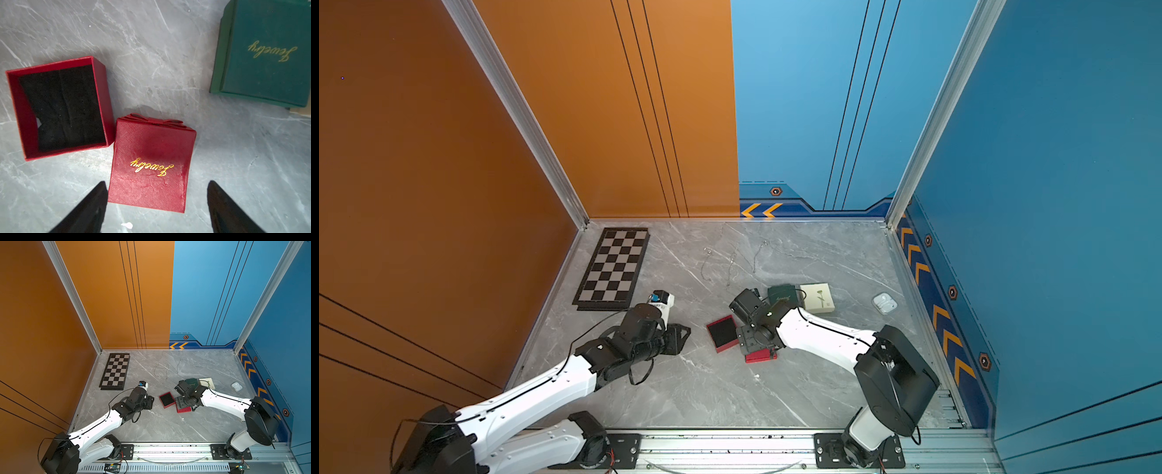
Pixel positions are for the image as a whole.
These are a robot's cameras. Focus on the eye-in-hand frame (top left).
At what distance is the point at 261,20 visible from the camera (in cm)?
11.4

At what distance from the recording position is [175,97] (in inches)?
6.09

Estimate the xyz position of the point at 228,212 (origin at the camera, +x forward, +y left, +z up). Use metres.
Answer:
(0.069, -0.038, -0.047)

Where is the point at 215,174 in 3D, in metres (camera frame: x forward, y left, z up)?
(0.161, -0.074, -0.066)

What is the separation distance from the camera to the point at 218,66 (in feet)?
0.424

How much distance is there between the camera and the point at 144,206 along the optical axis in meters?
0.141

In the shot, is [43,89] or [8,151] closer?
[43,89]

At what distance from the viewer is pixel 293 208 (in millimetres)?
163

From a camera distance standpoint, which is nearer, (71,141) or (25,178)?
(71,141)

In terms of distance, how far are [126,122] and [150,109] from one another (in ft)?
0.111

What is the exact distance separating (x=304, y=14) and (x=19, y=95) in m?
0.277

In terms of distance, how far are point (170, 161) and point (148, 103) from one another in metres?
0.066

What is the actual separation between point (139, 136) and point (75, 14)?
14.9 cm

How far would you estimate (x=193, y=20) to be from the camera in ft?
0.488

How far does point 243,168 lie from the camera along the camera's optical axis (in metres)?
0.160

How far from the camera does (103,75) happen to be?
0.465 ft

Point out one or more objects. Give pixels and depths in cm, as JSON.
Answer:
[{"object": "red box", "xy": [103, 97], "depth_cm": 13.6}]
